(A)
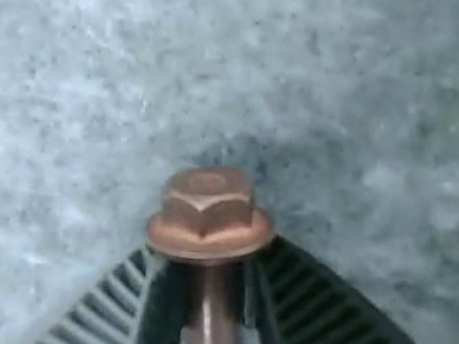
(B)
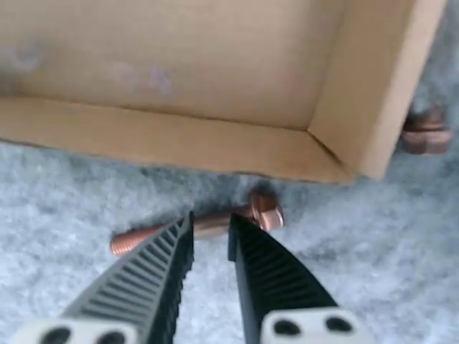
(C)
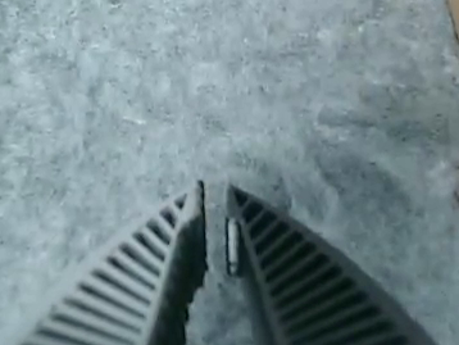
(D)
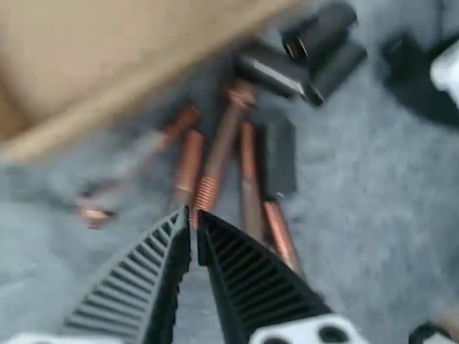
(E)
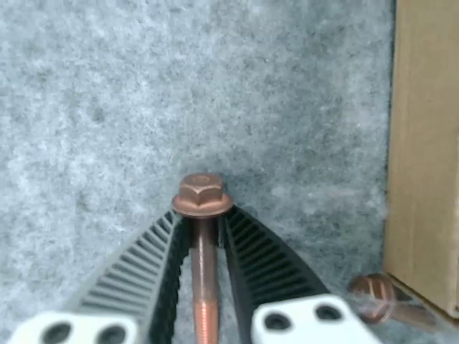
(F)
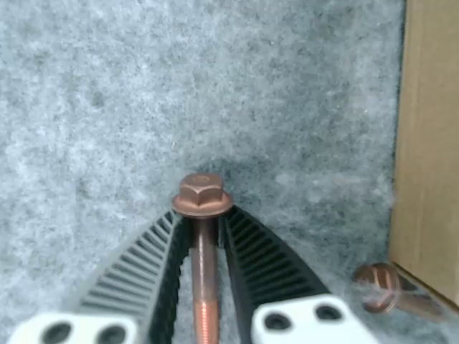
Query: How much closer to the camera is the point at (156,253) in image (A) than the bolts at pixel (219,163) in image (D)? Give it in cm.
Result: 6.0 centimeters
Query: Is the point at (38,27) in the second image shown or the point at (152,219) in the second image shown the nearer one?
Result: the point at (38,27) in the second image shown
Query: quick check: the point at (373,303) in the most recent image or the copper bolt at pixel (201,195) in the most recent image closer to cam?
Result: the copper bolt at pixel (201,195) in the most recent image
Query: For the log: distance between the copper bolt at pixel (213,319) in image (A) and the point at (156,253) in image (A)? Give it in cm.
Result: around 1.6 centimeters
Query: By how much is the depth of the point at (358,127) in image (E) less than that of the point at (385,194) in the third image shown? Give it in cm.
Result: 3.4 centimeters
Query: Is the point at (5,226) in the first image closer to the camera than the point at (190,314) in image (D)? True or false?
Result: true
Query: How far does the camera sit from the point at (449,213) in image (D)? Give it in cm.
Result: around 19.8 centimeters
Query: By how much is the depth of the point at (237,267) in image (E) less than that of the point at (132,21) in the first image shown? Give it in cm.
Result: 3.4 centimeters
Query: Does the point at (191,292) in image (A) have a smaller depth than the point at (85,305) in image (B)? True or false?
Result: false
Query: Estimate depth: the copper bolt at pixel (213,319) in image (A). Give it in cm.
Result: around 11.7 centimeters
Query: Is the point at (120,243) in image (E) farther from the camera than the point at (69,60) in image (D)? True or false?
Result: false
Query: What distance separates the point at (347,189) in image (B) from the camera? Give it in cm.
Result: around 13.2 centimeters
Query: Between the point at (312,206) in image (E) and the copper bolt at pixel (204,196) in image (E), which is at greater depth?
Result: the point at (312,206) in image (E)
